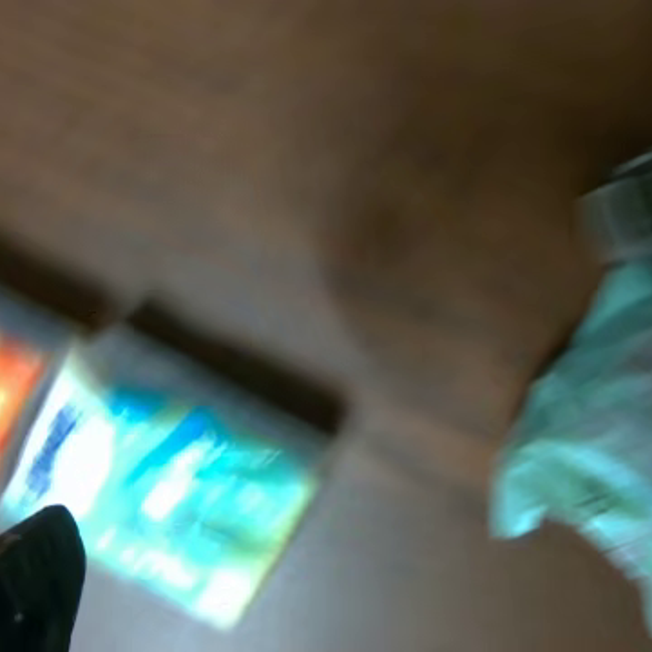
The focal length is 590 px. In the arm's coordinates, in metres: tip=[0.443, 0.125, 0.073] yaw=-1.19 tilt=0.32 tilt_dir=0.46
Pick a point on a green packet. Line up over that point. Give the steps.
Green packet: pixel (182, 489)
Where the gripper would land: (369, 411)
Offset right in the picture ≈ -0.046 m
Offset up in the picture ≈ -0.013 m
Picture right, in the arm's axes = (cos(yaw), sin(yaw)) = (cos(-1.19), sin(-1.19)) = (0.372, -0.928)
Picture up, in the arm's axes = (-sin(yaw), cos(yaw)) = (0.928, 0.372)
Move = offset right × picture right + offset up × picture up = -0.046 × (0.372, -0.928) + (-0.013) × (0.928, 0.372) = (-0.029, 0.038) m
Goal = tip + move = (0.443, 0.125) + (-0.029, 0.038) = (0.414, 0.163) m
Length of the move = √((-0.029)² + 0.038²) = 0.048 m
Lined up to begin with (within 0.02 m)? 0.048 ≥ 0.02, so no
